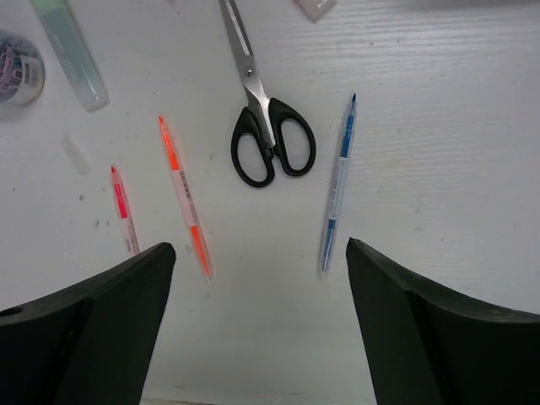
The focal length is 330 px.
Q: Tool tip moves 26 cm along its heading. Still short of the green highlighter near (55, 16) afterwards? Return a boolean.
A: False
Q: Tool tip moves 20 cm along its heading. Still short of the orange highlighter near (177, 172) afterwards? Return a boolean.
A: False
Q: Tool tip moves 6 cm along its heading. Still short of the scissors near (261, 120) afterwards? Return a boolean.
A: True
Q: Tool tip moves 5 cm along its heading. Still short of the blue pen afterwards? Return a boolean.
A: True
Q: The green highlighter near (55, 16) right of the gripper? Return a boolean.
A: False
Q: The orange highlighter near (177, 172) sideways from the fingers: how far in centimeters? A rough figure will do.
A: 7 cm left
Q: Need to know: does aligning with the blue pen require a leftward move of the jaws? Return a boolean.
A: False
